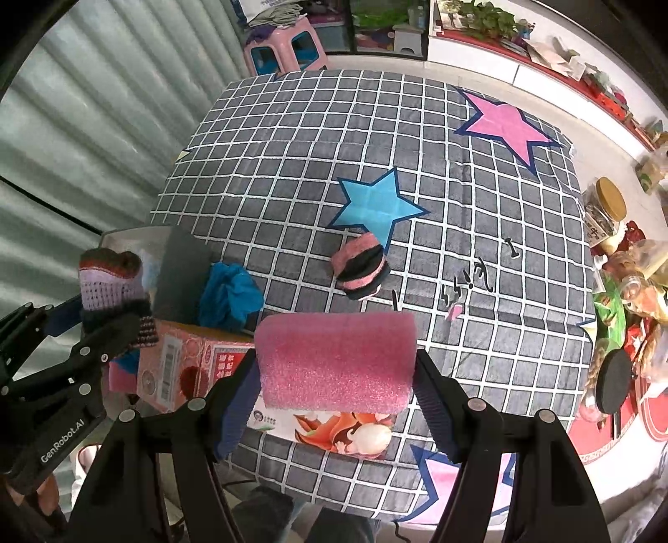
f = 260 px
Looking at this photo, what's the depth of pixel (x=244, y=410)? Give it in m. Somewhere near 0.084 m.
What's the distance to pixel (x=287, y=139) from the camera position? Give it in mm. The camera is 389 mm from pixel (x=287, y=139).
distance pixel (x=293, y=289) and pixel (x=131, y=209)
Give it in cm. The distance is about 91.1 cm.
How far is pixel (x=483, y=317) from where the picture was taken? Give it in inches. Maybe 11.0 in.
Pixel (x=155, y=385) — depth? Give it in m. 0.167 m, roughly.
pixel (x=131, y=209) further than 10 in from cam yep
